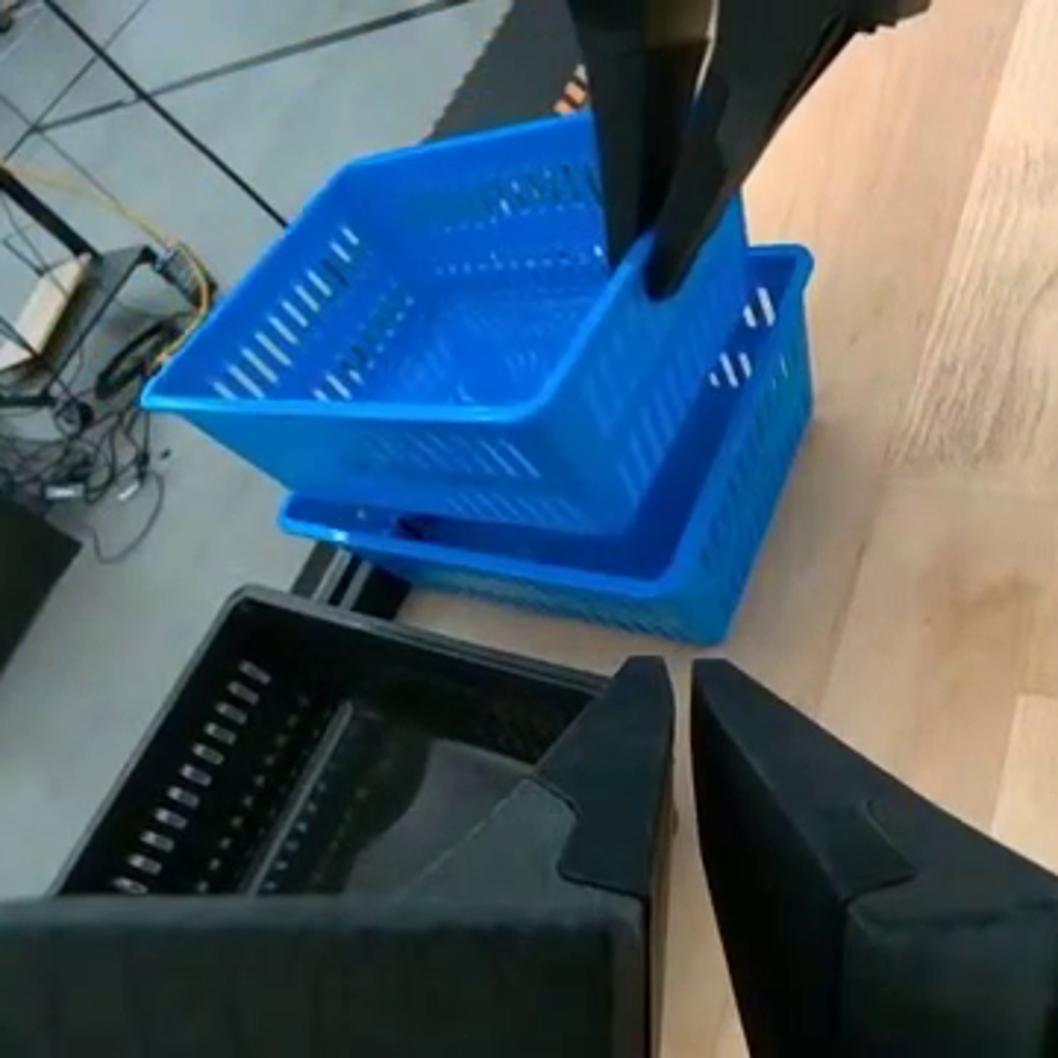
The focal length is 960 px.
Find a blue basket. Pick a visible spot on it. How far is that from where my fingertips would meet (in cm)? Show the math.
Where the fingertips would meet: pixel (681, 705), depth: about 11.0 cm
Blue basket: pixel (430, 371), depth: about 32.4 cm
Forward = object depth - fingertip depth = 32.4 - 11.0 = 21.4 cm
Right of the fingertips: about -6.5 cm
Down from the fingertips: about -7.6 cm
Total distance = sqrt(forward^2 + right^2 + down^2) = sqrt(21.4^2 + (-6.5)^2 + (-7.6)^2) = 23.6 cm
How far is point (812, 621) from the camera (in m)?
0.262
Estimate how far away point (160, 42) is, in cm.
382.2
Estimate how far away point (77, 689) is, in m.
1.819
